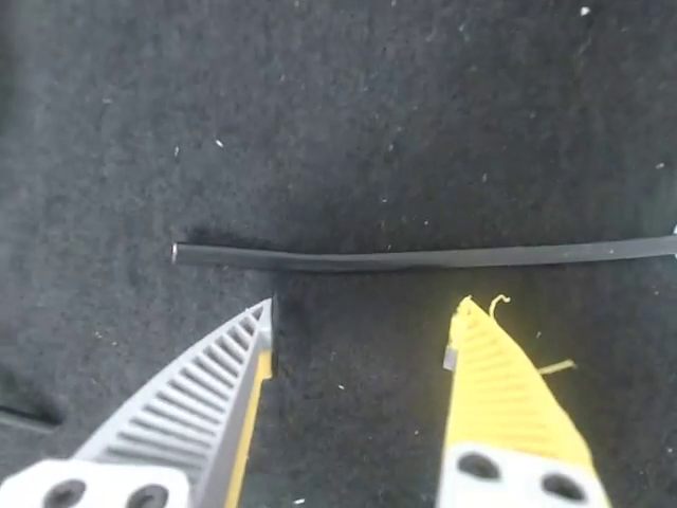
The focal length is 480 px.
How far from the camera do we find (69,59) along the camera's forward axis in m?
0.110

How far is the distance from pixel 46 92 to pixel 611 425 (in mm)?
180

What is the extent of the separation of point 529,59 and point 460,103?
19mm

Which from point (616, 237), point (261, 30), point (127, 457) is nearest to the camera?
point (127, 457)

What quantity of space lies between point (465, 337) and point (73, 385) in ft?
0.336

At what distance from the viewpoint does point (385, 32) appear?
11.5 cm

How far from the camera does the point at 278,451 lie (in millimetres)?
140

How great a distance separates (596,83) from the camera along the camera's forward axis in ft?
0.399

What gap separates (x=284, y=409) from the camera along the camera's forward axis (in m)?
0.136

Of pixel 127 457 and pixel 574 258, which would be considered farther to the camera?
pixel 574 258

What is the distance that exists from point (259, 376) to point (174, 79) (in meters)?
0.071

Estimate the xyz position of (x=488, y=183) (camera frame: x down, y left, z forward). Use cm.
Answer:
(-1.6, -4.2, 12.6)

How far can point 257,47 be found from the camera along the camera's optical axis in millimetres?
113

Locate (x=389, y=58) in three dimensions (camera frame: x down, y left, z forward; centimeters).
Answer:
(-4.5, -1.5, 11.6)

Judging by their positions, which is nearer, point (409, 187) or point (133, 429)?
point (133, 429)

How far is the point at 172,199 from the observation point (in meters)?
0.119

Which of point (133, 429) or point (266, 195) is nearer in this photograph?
point (133, 429)

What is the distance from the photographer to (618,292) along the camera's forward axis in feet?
0.448

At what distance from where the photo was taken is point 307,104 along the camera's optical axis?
11.7cm

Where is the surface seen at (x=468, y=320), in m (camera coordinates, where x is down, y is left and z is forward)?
(0.017, -0.034, 0.115)

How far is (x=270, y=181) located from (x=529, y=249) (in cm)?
7.1

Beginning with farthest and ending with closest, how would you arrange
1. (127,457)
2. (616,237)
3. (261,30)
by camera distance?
(616,237) > (261,30) > (127,457)

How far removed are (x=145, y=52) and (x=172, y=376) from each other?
0.073 metres
